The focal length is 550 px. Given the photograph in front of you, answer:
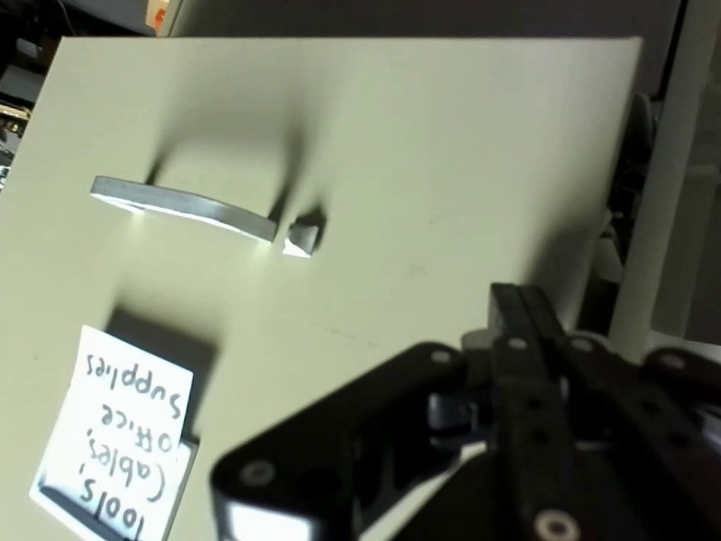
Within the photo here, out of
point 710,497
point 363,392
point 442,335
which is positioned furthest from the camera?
point 442,335

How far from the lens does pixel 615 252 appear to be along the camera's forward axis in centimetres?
20.9

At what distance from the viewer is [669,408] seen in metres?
0.092

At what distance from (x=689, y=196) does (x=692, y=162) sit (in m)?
0.015

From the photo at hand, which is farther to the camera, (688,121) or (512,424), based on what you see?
(688,121)

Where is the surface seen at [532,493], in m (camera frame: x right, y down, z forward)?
(0.023, 0.030, 0.072)

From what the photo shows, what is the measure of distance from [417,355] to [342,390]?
2.0 centimetres

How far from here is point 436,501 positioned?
83 mm

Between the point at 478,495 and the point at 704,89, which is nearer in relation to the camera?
the point at 478,495

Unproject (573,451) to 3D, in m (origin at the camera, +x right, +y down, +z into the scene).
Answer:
(0.033, 0.028, 0.083)

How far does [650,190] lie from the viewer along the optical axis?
21.7 centimetres

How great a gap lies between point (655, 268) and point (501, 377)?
13.8cm

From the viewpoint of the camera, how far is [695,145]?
0.218 meters

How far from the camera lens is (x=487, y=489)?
84 millimetres

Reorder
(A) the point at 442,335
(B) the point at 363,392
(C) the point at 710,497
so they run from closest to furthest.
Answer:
(C) the point at 710,497 < (B) the point at 363,392 < (A) the point at 442,335

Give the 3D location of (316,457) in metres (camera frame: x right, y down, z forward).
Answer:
(-0.007, 0.030, 0.090)

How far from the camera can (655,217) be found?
0.214 metres

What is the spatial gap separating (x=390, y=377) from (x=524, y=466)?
0.039 meters

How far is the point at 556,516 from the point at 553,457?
0.044 feet

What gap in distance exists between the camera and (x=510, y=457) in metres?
0.081

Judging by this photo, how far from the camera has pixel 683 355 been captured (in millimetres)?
115
